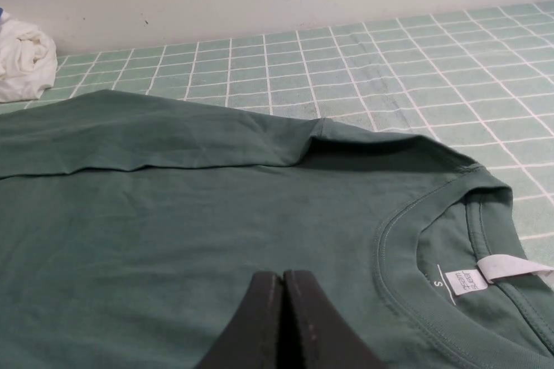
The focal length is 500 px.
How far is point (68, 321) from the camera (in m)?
0.32
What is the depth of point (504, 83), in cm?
54.0
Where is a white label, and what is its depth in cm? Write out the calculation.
Location: (467, 281)
Opposite edges: (450, 284), (482, 277)
Span in the image = sqrt((482 - 450)**2 + (284 - 277)**2) = 33 px
True span ~ 2.0 cm
Depth = focal length * true span / span in the image = 500 * 2.0 / 33 = 30.3 cm
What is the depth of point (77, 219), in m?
0.40
